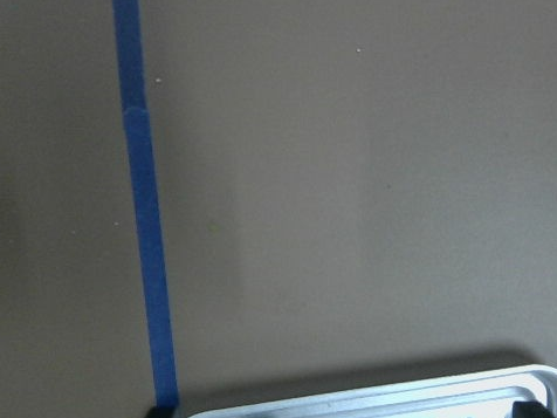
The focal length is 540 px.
Input: In this image, is the surface at column 496, row 227 over 60 cm away from the camera? Write 1 for yes and 0 for no.
Output: 0
Input: From the surface at column 151, row 41, how far is the surface at column 45, row 56? [centimetres]
Output: 4.2
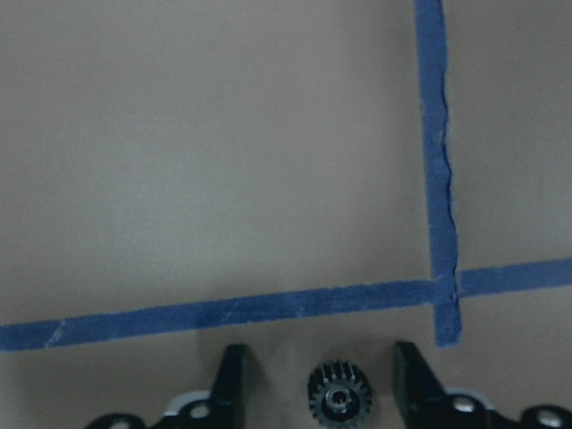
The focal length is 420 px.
Input: In this image, is the surface at column 91, row 54 over 19 cm away from the camera? Write 1 for yes and 0 for no.
Output: 0
Input: From the surface at column 248, row 357, how far is the surface at column 448, row 246? [centimetres]
Output: 8.4
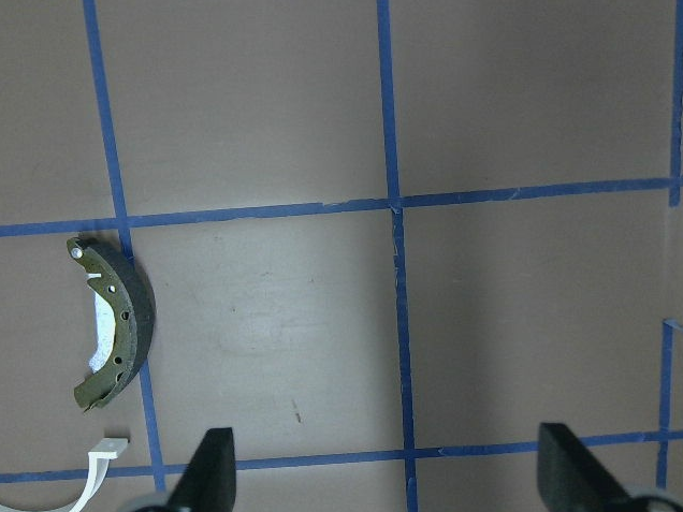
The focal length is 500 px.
Input: In this image, is the surface at column 98, row 28 over 19 cm away from the camera? Write 1 for yes and 0 for no.
Output: 1
Input: From the surface at column 591, row 467, how far is the surface at column 571, row 59? [centimetres]
Output: 37.5
